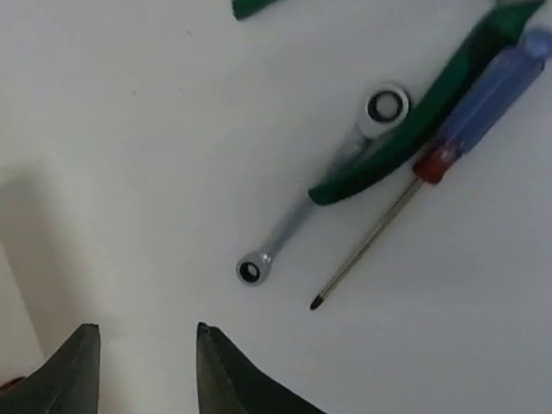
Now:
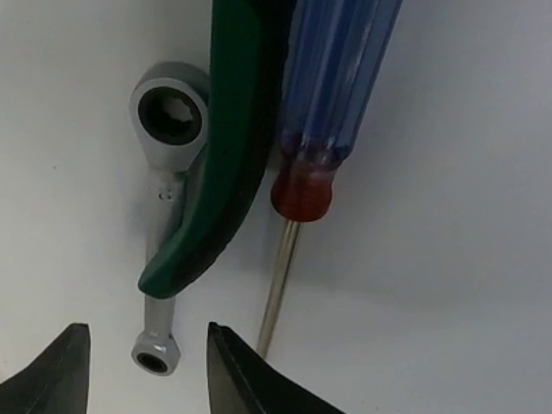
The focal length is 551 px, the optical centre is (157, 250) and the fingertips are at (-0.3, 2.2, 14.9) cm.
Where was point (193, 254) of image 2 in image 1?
[350, 183]
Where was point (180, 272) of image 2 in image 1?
[338, 191]
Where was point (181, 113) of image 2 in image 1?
[386, 109]
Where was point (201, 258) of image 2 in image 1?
[354, 187]
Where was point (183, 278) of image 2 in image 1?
[338, 195]
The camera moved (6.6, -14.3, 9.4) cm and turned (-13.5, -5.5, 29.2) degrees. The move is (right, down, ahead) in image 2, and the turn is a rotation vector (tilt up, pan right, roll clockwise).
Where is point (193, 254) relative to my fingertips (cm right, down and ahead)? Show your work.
Match in image 1: (350, 183)
Lens distortion: small
Corrected for the turn = (350, 183) rotated by (13.5, 5.5, -29.2) degrees = (328, -68)
Disparity in y = -68 - 254 = -322 px
Pixels from centre = -68 - 250 = -318 px
Depth = (focal length * move down - pixels from centre * move ahead) / disparity = (551 * (-14.3) - (-318) * 9.4) / (-322) = (-7879.3 - (-2989.2)) / (-322) = -4890.1 / (-322) = 15.2 cm
Right of the camera = (x - centre x) * depth / focal length = (193 - 157) * 15.2 / 551 = 1.0 cm
Down from the camera = (y - centre y) * depth / focal length = (254 - 250) * 15.2 / 551 = 0.1 cm
From the fingertips = (right, down, depth) - fingertips = (1.0, 0.1, 15.2) - (-0.3, 2.2, 14.9) = (1.3, -2.1, 0.3) cm
Between the fingers? no
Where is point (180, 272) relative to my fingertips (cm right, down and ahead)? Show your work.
Match in image 1: (338, 191)
Lens distortion: small
Corrected for the turn = (338, 191) rotated by (13.5, 5.5, -29.2) degrees = (320, -52)
Disparity in y = -52 - 272 = -324 px
Pixels from centre = -52 - 250 = -302 px
Depth = (focal length * move down - pixels from centre * move ahead) / disparity = (551 * (-14.3) - (-302) * 9.4) / (-324) = (-7879.3 - (-2838.8)) / (-324) = -5040.5 / (-324) = 15.6 cm
Right of the camera = (x - centre x) * depth / focal length = (180 - 157) * 15.6 / 551 = 0.7 cm
Down from the camera = (y - centre y) * depth / focal length = (272 - 250) * 15.6 / 551 = 0.6 cm
From the fingertips = (right, down, depth) - fingertips = (0.7, 0.6, 15.6) - (-0.3, 2.2, 14.9) = (1.0, -1.6, 0.7) cm
Between the fingers? no
